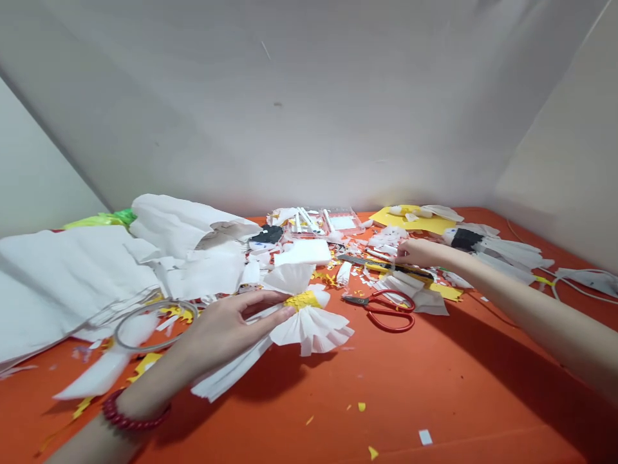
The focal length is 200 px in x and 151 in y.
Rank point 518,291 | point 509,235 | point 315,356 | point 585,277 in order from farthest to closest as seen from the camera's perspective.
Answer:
point 509,235
point 585,277
point 315,356
point 518,291

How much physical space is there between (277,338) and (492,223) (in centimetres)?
63.1

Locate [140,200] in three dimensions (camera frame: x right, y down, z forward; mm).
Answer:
(-342, -88, 473)

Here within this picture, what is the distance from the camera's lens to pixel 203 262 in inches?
15.34

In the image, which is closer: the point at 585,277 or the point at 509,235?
the point at 585,277

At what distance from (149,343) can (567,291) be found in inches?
25.78

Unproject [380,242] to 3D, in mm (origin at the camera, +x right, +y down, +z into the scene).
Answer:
(165, 32, 448)

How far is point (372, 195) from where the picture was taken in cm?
62.1

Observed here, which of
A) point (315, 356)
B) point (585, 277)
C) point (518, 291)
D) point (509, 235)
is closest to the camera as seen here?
point (518, 291)

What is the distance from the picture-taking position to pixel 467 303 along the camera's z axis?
0.294 m

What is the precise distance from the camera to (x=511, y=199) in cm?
47.1

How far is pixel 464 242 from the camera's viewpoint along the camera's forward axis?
0.378 metres

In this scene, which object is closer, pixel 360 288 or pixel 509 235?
pixel 360 288

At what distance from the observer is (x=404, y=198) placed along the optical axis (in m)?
0.612

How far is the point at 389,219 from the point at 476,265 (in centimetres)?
32.3

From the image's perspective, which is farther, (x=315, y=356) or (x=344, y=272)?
(x=344, y=272)

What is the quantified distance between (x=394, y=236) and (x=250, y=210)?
40.7cm

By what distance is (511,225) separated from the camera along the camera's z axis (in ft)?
1.535

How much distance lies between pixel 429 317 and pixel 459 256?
0.131 meters

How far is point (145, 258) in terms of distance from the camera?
0.379 m

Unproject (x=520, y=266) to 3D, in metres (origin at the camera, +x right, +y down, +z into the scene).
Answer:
(0.411, 0.090, 0.337)

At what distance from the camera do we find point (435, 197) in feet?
1.908

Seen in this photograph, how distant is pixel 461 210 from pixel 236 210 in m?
0.662
